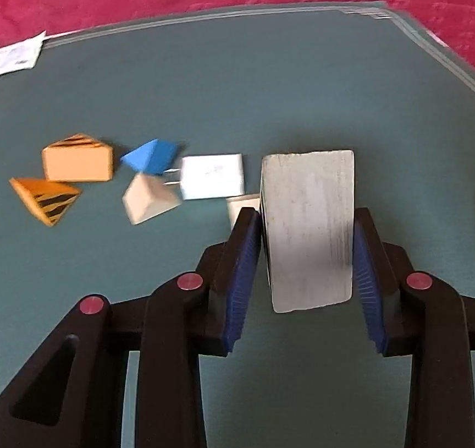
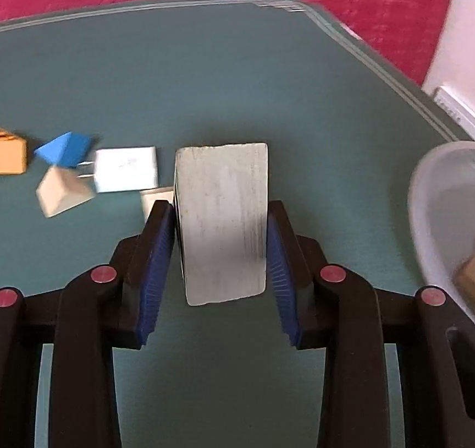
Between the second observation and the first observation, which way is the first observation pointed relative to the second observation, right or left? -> left
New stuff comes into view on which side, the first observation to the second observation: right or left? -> right
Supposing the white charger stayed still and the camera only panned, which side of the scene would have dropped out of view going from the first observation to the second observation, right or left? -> left
